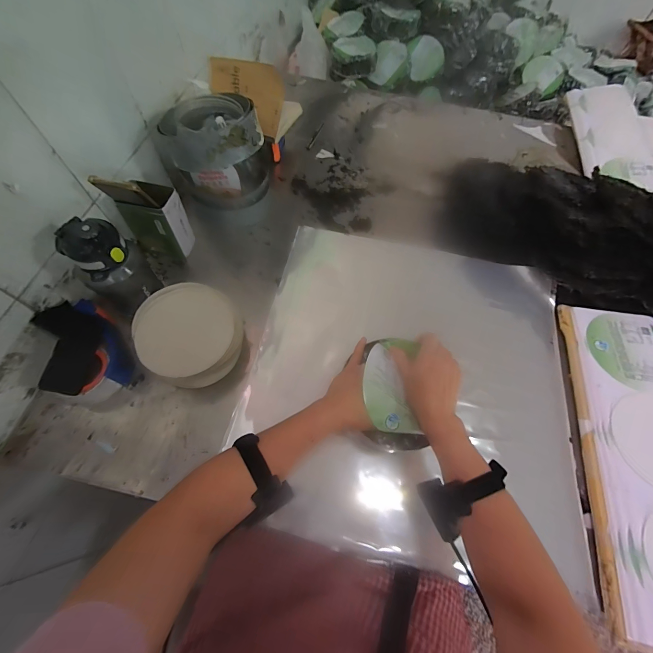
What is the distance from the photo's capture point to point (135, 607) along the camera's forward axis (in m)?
0.24

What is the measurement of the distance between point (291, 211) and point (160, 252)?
0.30 m

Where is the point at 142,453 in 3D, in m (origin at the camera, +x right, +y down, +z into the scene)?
(-0.282, 0.194, 0.467)

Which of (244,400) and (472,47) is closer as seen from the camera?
(244,400)

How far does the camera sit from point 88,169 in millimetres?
508

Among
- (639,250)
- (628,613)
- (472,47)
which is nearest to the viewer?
(628,613)

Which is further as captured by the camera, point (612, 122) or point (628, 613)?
point (612, 122)

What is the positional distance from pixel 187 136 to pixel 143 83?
163 millimetres

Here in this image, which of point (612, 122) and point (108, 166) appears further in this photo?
point (612, 122)

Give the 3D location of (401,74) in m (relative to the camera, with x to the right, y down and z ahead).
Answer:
(0.274, -0.919, 1.112)

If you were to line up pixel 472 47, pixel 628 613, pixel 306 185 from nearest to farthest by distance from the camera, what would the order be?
pixel 628 613 → pixel 306 185 → pixel 472 47

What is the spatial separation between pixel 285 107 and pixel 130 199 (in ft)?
1.36

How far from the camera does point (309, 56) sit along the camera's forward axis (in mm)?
1011

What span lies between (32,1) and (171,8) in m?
0.30

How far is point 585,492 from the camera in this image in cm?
47.0

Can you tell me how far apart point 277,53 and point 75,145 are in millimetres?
1015

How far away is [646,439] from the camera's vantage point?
47.1cm

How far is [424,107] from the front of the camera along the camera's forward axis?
931 millimetres

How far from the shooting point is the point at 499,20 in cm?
124.3

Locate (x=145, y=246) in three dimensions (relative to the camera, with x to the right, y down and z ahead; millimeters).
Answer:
(-372, -165, 628)

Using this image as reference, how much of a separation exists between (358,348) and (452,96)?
4.139 ft

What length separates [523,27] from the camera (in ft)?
3.95

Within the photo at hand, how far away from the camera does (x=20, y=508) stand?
1.673ft
